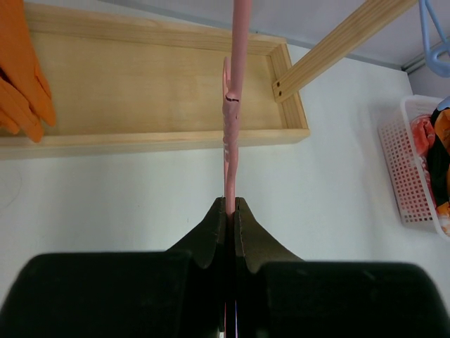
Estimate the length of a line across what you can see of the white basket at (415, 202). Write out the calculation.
Physical span ~ 31.2 cm
Edge pixels: (408, 97), (416, 228)
Span in the image = sqrt((416 - 408)**2 + (228 - 97)**2) = 131 px
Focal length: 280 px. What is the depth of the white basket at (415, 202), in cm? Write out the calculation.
Depth = focal length * physical span / span in the image = 280 * 31.2 / 131 = 66.7 cm
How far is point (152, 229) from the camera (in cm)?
45.1
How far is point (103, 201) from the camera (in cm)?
43.3
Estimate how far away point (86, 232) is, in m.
0.41
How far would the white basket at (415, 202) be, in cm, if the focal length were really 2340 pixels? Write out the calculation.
Depth = focal length * physical span / span in the image = 2340 * 31.2 / 131 = 557.3 cm
